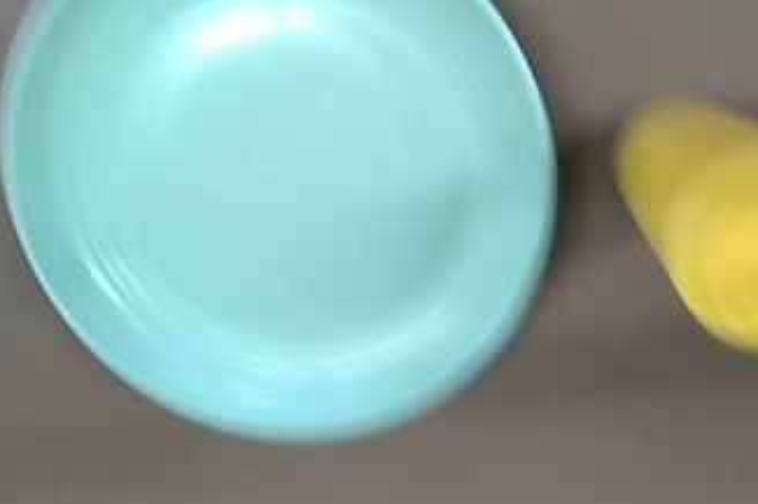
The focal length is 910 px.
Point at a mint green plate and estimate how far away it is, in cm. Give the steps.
Location: (274, 143)
Endpoints: (41, 277), (515, 40)
Apparent size = √((515 − 41)² + (277 − 40)²) = 530 px
Actual size ≈ 19.6 cm
Depth = focal length × actual size ÷ apparent size = 910 × 19.6 ÷ 530 = 33.7 cm
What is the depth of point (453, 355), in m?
0.345
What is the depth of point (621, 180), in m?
0.311
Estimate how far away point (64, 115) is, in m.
0.328
